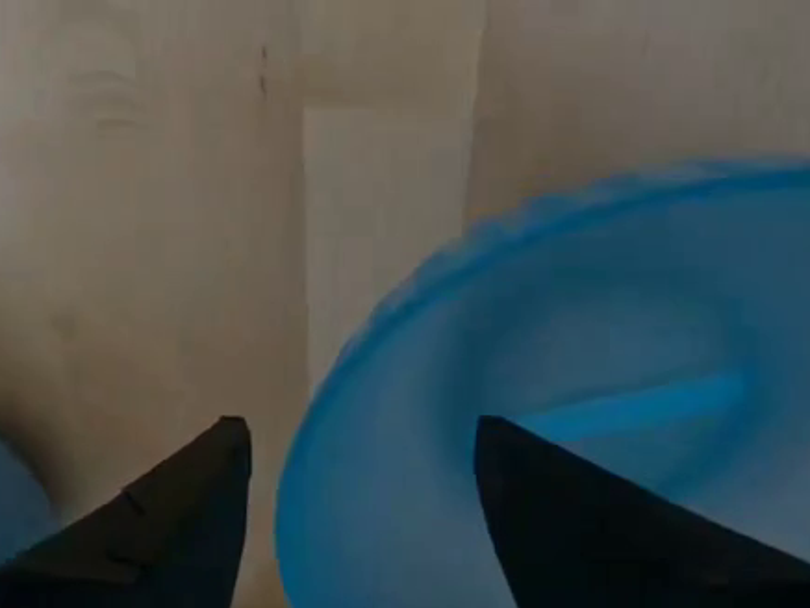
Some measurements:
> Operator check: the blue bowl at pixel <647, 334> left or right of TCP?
Right
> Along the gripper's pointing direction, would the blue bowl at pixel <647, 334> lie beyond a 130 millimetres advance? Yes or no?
No
